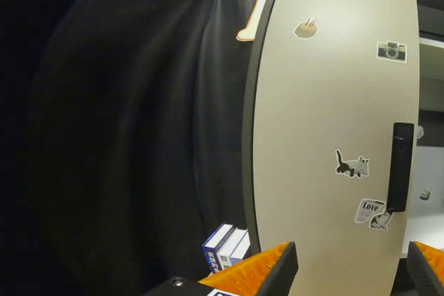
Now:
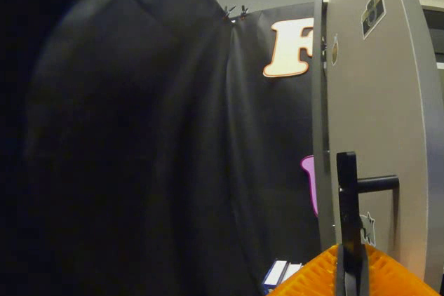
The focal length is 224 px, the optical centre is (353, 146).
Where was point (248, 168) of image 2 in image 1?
[211, 130]
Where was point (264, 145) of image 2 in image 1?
[229, 108]
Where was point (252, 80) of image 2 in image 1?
[225, 43]
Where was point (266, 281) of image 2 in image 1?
[208, 244]
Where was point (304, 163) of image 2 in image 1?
hidden
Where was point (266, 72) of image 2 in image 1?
[239, 36]
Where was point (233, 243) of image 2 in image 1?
[192, 204]
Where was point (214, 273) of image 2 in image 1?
[170, 232]
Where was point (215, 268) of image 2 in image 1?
[171, 227]
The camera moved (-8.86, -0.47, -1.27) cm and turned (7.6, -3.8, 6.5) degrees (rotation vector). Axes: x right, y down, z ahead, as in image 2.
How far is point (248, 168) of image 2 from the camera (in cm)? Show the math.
In image 1: (211, 130)
Lens distortion: too large to triangulate
Depth ≈ 74.2 cm
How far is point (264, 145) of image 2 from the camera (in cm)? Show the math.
In image 1: (229, 108)
Lens distortion: too large to triangulate
Depth ≈ 75.4 cm
